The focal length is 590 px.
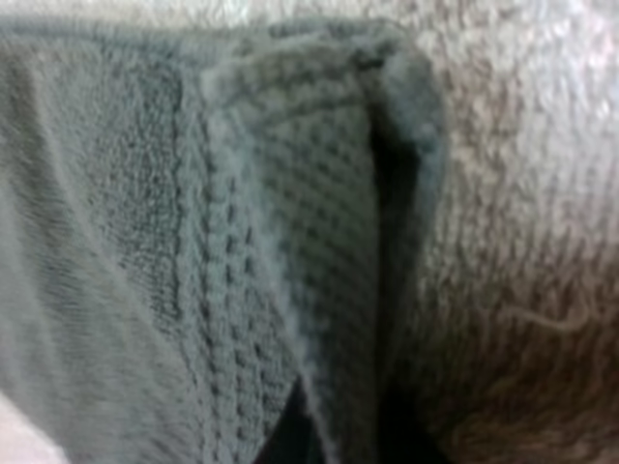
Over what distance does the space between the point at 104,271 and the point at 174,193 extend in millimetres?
50

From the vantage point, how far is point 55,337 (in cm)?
21.5

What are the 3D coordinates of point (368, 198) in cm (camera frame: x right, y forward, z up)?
(0.9, 10.8, 0.8)

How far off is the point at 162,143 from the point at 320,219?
0.06 metres

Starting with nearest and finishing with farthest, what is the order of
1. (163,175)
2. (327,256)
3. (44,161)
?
1. (327,256)
2. (163,175)
3. (44,161)

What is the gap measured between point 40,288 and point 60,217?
1.40 inches

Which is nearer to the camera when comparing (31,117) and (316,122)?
(316,122)

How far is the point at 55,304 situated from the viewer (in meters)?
0.21

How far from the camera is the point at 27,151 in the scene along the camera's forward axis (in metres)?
0.19

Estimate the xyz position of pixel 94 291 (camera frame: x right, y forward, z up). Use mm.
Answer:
(-72, 191, -16)

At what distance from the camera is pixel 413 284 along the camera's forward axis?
11.0cm

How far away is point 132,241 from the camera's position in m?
0.16

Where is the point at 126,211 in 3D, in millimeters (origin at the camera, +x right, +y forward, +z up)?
(-52, 161, 8)

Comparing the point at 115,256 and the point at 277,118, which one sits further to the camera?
the point at 115,256

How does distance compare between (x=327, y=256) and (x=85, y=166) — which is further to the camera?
(x=85, y=166)

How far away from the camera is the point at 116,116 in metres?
0.15

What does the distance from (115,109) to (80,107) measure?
0.048ft

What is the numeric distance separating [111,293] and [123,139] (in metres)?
0.05

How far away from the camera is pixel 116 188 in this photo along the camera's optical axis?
161mm

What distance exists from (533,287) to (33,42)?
0.481 ft

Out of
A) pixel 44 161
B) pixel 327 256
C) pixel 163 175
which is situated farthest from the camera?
pixel 44 161

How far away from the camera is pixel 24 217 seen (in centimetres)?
19.9

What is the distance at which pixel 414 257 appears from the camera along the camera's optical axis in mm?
109
